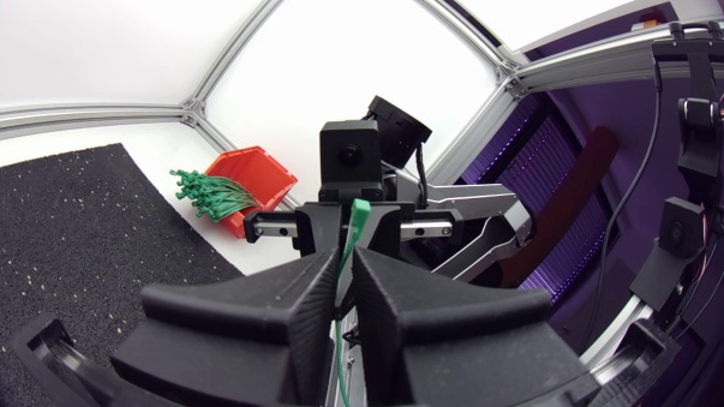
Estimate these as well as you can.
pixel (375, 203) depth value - 0.19 m
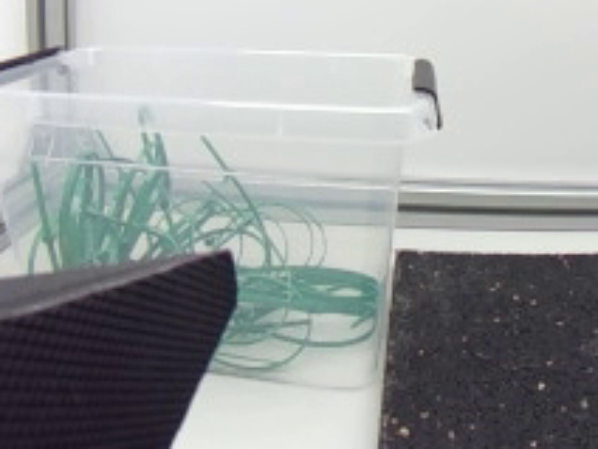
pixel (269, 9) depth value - 0.60 m
